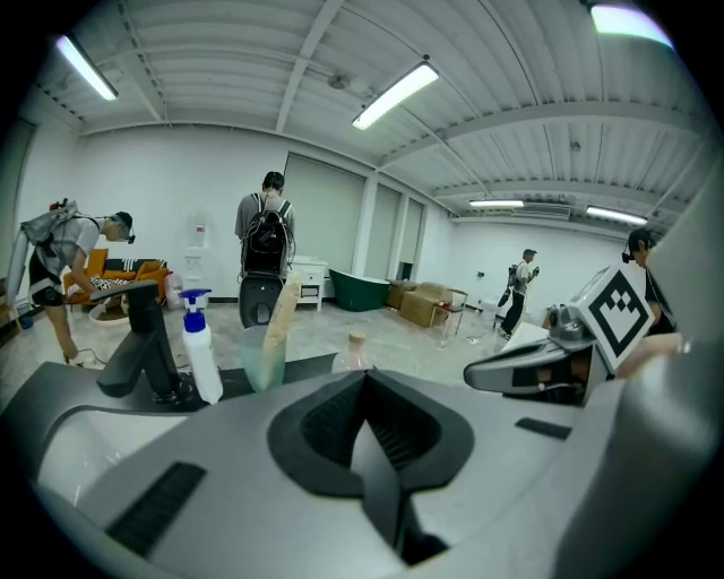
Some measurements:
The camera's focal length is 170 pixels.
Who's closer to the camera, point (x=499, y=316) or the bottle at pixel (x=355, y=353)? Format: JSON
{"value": "bottle at pixel (x=355, y=353)"}
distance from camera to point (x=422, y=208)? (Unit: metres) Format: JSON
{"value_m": 3.82}
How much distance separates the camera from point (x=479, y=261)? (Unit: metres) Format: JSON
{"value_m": 3.85}
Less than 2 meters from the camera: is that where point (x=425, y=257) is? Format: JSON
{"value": false}
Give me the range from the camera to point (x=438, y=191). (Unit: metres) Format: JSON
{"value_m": 3.35}
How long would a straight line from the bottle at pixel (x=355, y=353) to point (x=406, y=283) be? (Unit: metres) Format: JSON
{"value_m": 3.04}
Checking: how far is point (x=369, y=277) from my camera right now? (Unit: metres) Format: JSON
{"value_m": 3.52}
